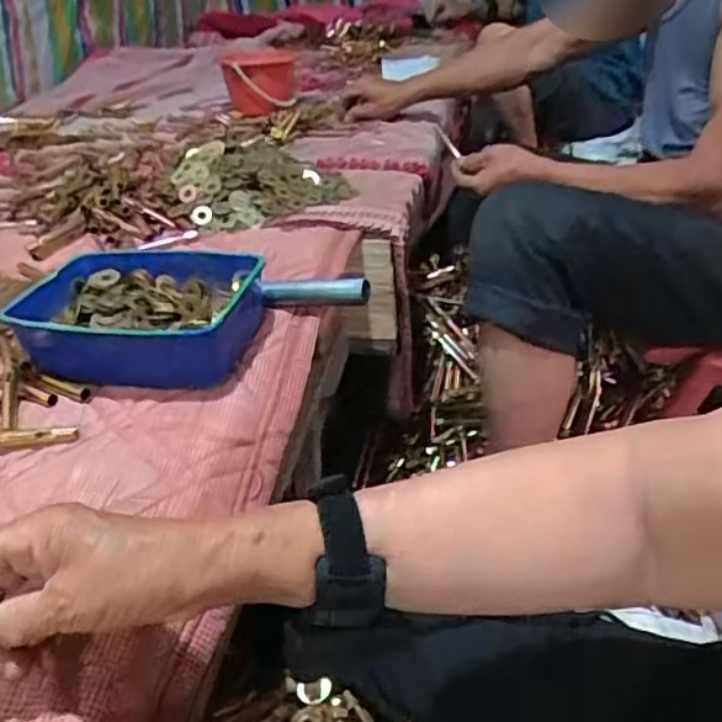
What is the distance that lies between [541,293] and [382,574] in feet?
1.769

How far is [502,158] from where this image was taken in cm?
103.2

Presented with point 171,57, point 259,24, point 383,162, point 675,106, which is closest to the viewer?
point 675,106

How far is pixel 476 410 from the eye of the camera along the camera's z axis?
3.610 ft

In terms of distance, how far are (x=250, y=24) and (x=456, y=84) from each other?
1279mm

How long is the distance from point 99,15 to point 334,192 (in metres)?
1.308

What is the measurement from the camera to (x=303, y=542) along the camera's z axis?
35.0 cm

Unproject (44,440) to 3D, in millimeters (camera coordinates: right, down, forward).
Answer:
(-242, 61, 516)

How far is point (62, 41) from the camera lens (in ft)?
5.674

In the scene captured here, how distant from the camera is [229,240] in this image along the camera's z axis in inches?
32.23

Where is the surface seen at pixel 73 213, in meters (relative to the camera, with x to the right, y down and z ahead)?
(-0.373, -0.191, 0.876)

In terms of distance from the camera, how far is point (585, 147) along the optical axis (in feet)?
6.790

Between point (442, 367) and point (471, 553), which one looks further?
point (442, 367)

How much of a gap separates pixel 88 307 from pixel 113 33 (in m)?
1.645

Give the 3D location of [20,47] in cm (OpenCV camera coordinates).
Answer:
(-77.9, -71.7, 154.4)

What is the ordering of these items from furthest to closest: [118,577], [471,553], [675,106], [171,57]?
[171,57], [675,106], [471,553], [118,577]

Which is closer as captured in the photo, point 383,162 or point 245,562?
point 245,562

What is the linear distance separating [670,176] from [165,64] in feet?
5.254

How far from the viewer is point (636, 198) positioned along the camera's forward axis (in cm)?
86.8

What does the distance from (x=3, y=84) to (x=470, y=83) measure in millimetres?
1040

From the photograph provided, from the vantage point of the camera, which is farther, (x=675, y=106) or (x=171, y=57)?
(x=171, y=57)

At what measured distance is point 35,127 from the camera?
137.9cm

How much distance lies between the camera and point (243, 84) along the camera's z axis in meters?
1.332
